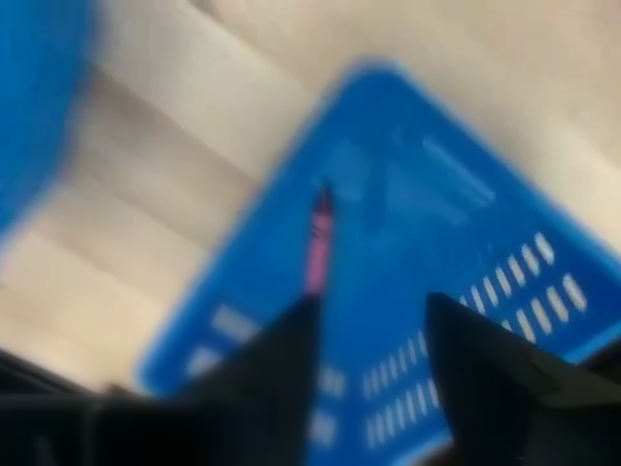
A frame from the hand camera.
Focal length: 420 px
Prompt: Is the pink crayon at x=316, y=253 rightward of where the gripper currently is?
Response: Nope

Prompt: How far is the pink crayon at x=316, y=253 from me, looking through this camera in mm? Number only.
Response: 190

